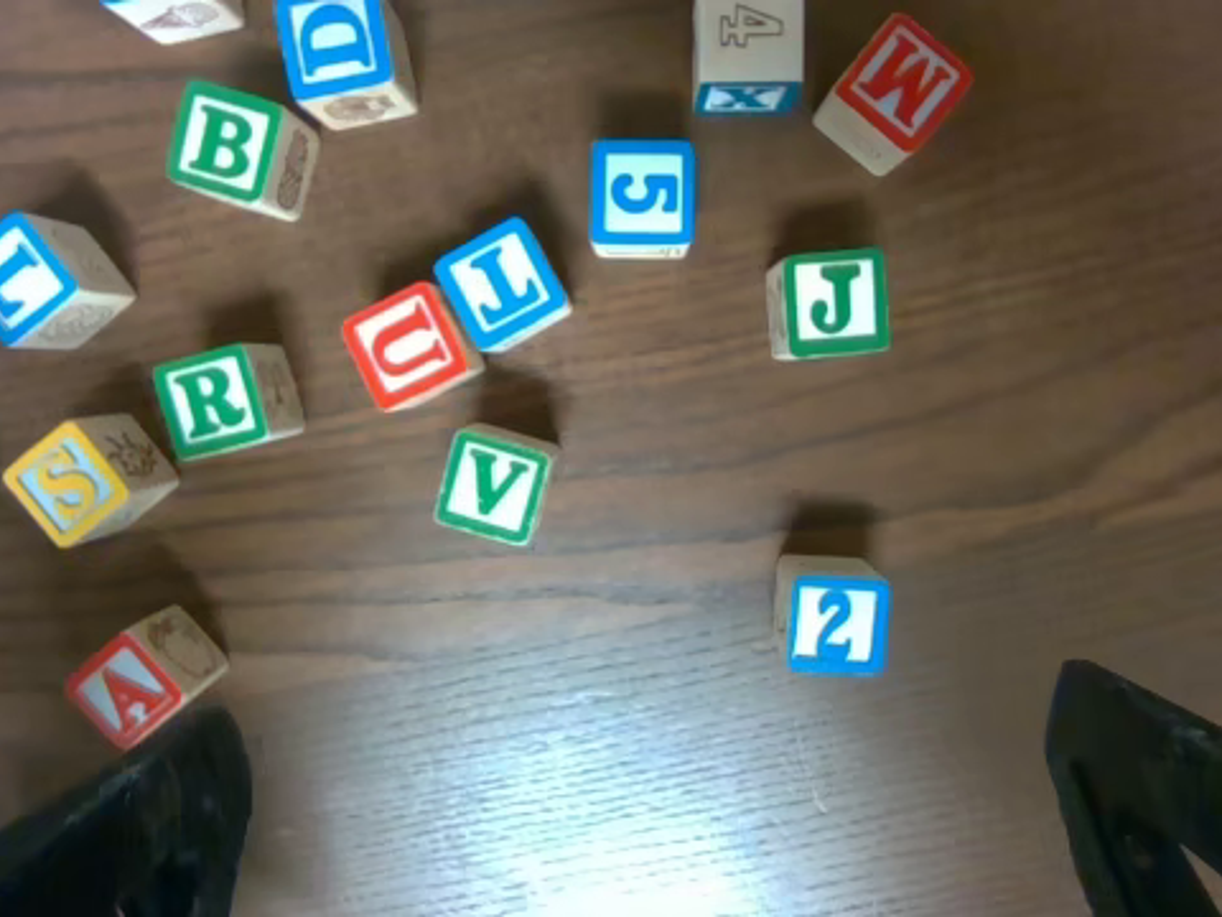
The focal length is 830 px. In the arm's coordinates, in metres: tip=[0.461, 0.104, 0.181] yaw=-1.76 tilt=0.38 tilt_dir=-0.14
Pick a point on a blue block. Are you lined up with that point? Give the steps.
Blue block: at (495, 276)
Where the gripper would land: (633, 528)
Error right in the image: about -0.041 m
Error up in the image: about 0.079 m
Image right, in the arm's axes = (cos(yaw), sin(yaw)) = (cos(-1.76), sin(-1.76)) = (-0.188, -0.982)
Image up, in the arm's axes = (-sin(yaw), cos(yaw)) = (0.982, -0.188)
Move = error right * image right + error up * image up = -0.041 * (-0.188, -0.982) + 0.079 * (0.982, -0.188) = (0.085, 0.025) m
Goal = tip + move = (0.461, 0.104) + (0.085, 0.025) = (0.546, 0.129) m
Length of the move = sqrt(0.085^2 + 0.025^2) = 0.089 m
Lined up (within 0.02 m)? 0.089 >= 0.02, so no
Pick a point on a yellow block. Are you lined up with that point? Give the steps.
Yellow block: at (64, 485)
Where the gripper would land: (633, 528)
Error right in the image: about -0.174 m
Error up in the image: about 0.016 m
Image right, in the arm's axes = (cos(yaw), sin(yaw)) = (cos(-1.76), sin(-1.76)) = (-0.188, -0.982)
Image up, in the arm's axes = (-sin(yaw), cos(yaw)) = (0.982, -0.188)
Move = error right * image right + error up * image up = -0.174 * (-0.188, -0.982) + 0.016 * (0.982, -0.188) = (0.048, 0.168) m
Goal = tip + move = (0.461, 0.104) + (0.048, 0.168) = (0.509, 0.272) m
Length of the move = sqrt(0.048^2 + 0.168^2) = 0.175 m
Lined up (within 0.02 m)? 0.175 >= 0.02, so no
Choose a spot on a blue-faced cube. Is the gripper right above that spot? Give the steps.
Blue-faced cube: at (36, 278)
Where the gripper would land: (633, 528)
Error right in the image: about -0.179 m
Error up in the image: about 0.078 m
Image right, in the arm's axes = (cos(yaw), sin(yaw)) = (cos(-1.76), sin(-1.76)) = (-0.188, -0.982)
Image up, in the arm's axes = (-sin(yaw), cos(yaw)) = (0.982, -0.188)
Move = error right * image right + error up * image up = -0.179 * (-0.188, -0.982) + 0.078 * (0.982, -0.188) = (0.110, 0.161) m
Goal = tip + move = (0.461, 0.104) + (0.110, 0.161) = (0.571, 0.265) m
Length of the move = sqrt(0.110^2 + 0.161^2) = 0.195 m
Lined up (within 0.02 m)? 0.195 >= 0.02, so no
